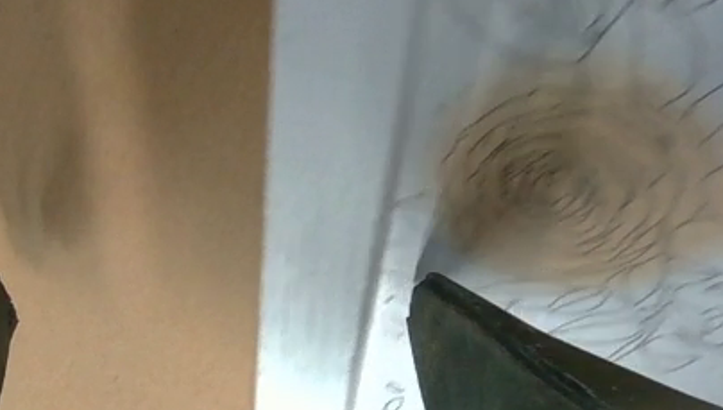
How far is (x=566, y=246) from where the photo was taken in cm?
14.6

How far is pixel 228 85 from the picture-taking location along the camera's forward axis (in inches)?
5.45

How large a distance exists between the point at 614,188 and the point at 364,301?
54 mm

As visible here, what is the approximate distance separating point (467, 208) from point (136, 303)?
0.08 m

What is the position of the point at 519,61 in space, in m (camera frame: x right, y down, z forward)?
(0.023, -0.022, 0.125)

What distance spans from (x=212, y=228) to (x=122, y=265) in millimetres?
29

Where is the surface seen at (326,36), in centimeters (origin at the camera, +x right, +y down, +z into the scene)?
(-0.6, -2.7, 12.7)

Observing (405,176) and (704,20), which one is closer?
(704,20)

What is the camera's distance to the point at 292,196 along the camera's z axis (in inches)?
5.91

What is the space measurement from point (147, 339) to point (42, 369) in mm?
44

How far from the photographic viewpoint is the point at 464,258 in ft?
0.50

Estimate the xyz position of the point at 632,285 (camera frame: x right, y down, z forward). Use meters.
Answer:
(0.047, 0.014, 0.148)

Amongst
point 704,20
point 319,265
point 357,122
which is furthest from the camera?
point 319,265

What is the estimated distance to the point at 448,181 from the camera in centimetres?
14.2

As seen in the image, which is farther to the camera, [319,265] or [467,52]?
[319,265]

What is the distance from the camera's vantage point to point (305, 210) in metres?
0.15

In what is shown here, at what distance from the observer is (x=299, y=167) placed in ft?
0.48

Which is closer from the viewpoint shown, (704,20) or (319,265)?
(704,20)

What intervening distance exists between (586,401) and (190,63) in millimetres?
86

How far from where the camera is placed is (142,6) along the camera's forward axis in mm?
131

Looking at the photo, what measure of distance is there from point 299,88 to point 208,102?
0.062 feet

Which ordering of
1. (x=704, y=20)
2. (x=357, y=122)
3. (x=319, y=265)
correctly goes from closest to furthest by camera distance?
(x=704, y=20)
(x=357, y=122)
(x=319, y=265)

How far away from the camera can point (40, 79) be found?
0.14m
